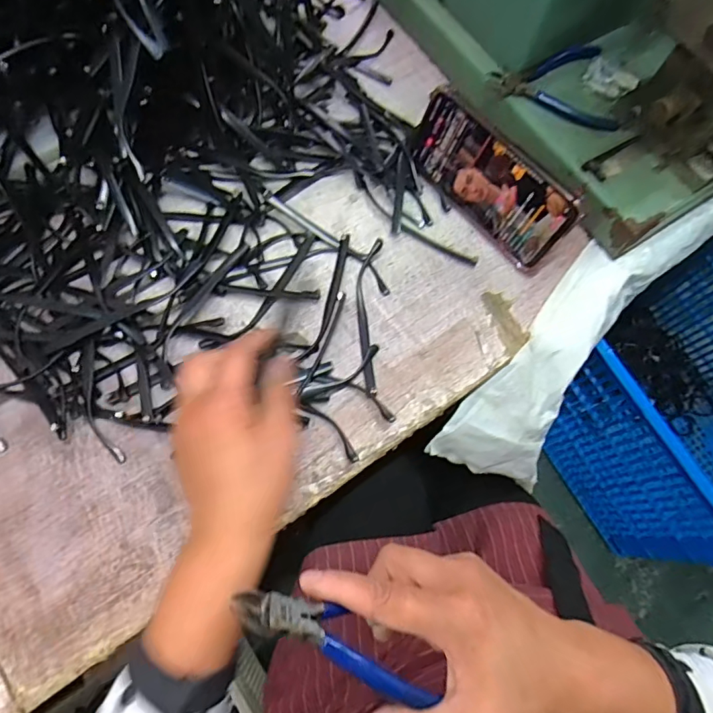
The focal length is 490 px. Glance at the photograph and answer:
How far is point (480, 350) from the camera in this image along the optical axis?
16.56 inches

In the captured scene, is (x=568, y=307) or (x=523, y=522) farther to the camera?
(x=523, y=522)

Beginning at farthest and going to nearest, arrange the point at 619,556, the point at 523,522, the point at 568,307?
the point at 619,556 → the point at 523,522 → the point at 568,307

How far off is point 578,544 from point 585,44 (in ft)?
3.278

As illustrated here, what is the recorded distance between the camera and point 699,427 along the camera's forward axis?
3.920 ft

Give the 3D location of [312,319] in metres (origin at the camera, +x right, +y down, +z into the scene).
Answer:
(-0.037, -0.031, 0.417)

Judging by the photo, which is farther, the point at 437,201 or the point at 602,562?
the point at 602,562

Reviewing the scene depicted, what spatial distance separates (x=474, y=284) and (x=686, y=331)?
1063 millimetres

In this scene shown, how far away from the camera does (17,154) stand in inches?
17.04

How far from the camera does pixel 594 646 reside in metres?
0.256

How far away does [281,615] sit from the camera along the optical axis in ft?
0.742

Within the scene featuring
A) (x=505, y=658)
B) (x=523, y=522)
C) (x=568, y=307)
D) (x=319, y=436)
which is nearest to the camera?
(x=505, y=658)

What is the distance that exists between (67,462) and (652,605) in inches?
47.24

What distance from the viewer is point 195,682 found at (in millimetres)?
238

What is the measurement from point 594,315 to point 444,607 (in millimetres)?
313

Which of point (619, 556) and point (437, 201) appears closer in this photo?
point (437, 201)

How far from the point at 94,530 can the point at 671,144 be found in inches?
22.18

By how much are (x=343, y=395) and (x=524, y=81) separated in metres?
0.343

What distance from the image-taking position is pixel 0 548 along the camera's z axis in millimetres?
345

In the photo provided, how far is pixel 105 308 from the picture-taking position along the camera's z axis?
1.248 feet

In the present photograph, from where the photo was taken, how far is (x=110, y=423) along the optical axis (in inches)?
14.77

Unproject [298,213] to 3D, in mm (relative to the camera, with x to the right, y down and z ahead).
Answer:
(-52, -128, 440)

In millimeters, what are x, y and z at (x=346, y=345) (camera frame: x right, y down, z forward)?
(-9, -9, 413)
